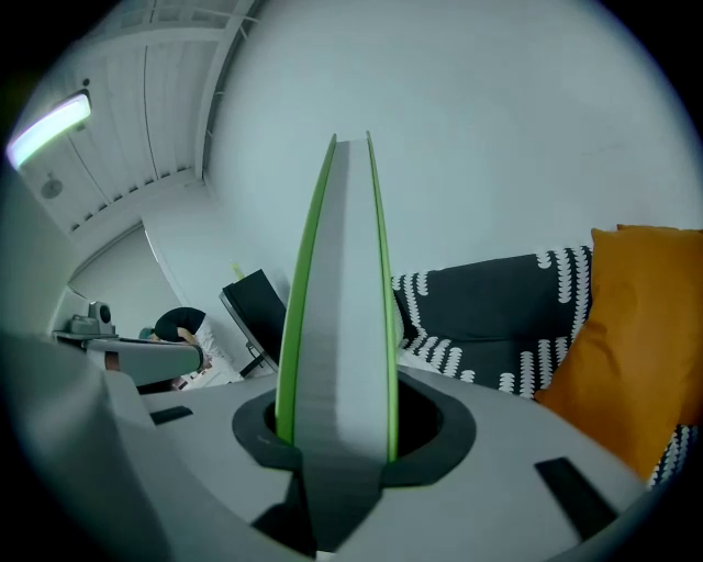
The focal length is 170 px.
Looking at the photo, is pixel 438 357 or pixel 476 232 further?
pixel 438 357

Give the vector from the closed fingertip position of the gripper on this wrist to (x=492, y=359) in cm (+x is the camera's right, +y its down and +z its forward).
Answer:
(50.4, 23.2, 35.3)

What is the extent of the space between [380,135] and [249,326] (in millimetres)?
1550

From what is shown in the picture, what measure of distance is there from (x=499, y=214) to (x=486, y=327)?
1.390 feet

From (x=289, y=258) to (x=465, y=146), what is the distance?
4.541 feet

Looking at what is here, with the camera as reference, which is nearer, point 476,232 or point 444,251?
point 476,232

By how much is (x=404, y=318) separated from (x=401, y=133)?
0.805 m

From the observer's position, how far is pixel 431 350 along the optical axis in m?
0.651

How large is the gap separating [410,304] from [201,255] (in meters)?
2.620

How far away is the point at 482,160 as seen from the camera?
1.268 feet

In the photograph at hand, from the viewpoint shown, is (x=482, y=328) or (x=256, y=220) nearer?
(x=482, y=328)

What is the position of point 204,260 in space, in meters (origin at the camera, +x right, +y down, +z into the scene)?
(-2.054, -0.268, 1.818)

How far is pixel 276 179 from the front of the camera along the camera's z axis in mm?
1024

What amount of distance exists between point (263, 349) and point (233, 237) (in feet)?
5.503

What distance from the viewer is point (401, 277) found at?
780mm

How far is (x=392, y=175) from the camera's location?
0.595m

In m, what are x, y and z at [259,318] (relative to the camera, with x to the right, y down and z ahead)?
(-0.829, 0.340, 1.320)

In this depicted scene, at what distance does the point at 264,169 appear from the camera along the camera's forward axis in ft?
3.437

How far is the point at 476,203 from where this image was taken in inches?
18.44

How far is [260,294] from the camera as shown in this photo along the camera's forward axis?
54.25 inches

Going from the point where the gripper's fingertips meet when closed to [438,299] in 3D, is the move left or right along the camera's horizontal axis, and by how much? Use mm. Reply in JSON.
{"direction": "right", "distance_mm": 361}

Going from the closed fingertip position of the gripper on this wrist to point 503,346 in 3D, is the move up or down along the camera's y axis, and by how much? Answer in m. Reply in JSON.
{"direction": "down", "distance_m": 0.197}

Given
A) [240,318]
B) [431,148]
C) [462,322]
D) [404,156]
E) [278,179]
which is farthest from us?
[240,318]

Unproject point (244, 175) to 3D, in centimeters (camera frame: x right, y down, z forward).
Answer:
(-103.1, -98.8, 123.3)

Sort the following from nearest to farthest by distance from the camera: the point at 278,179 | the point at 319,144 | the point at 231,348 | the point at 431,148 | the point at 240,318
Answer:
the point at 431,148
the point at 319,144
the point at 278,179
the point at 240,318
the point at 231,348

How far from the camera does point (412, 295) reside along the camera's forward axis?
731 millimetres

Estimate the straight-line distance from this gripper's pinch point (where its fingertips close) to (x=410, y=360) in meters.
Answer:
0.647
